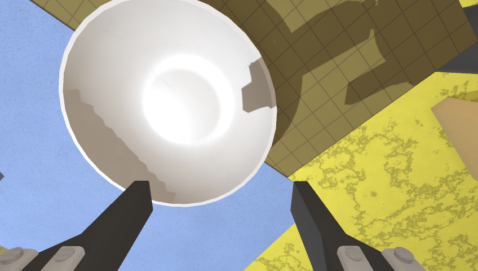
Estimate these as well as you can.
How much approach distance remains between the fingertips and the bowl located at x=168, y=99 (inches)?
3.6 in

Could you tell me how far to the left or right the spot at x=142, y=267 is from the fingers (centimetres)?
Left by 11.3 cm

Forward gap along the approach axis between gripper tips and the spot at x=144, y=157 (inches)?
3.3 in

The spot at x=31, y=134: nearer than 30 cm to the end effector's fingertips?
Yes

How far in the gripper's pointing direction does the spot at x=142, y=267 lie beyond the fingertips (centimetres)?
10.5 cm

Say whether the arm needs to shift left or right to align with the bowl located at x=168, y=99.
Left

